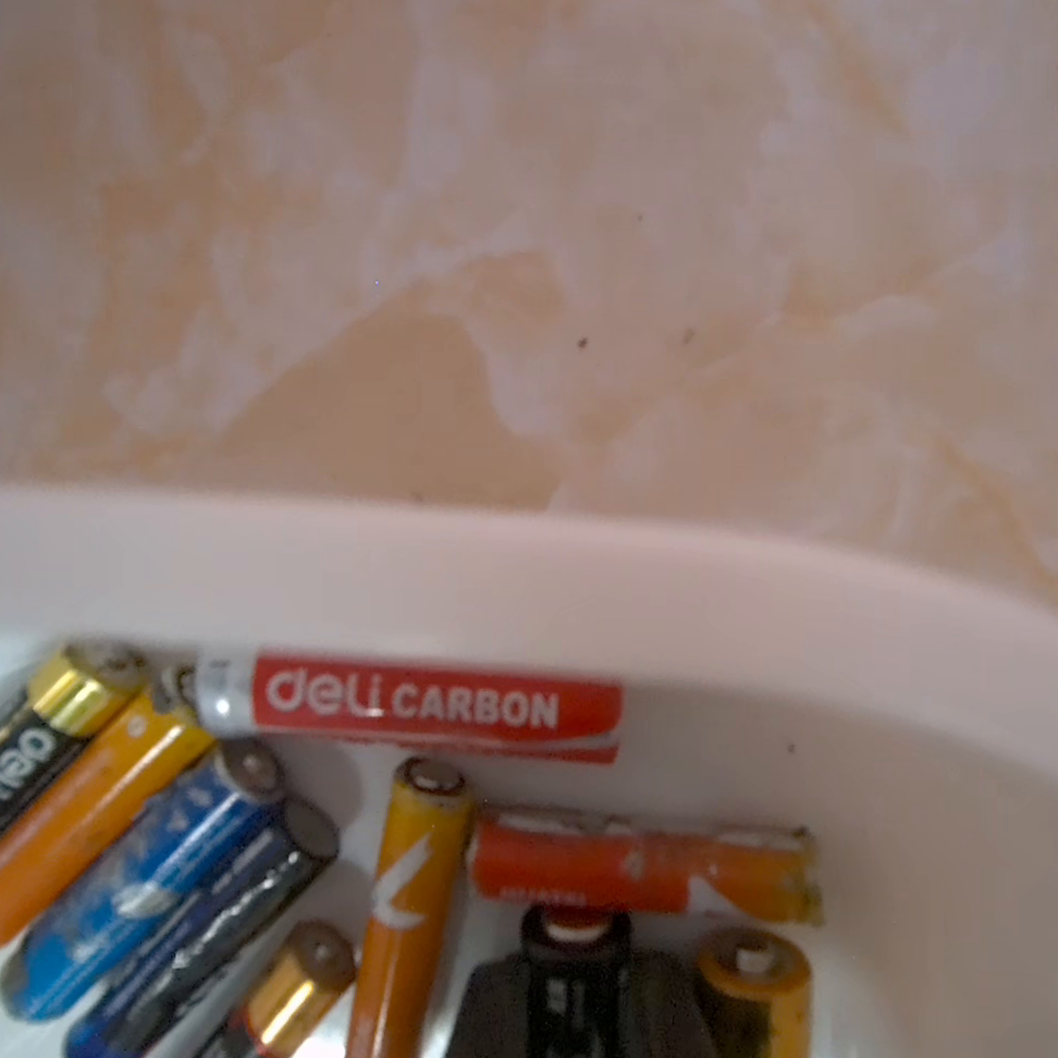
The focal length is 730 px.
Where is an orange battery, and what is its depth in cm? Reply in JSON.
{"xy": [151, 742], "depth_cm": 8.8}
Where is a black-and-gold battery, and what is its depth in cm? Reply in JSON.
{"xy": [94, 675], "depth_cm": 8.7}
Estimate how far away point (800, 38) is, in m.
0.09
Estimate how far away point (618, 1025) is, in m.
0.09
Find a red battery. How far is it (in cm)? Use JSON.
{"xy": [543, 856], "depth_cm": 8.8}
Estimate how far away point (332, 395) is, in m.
0.09
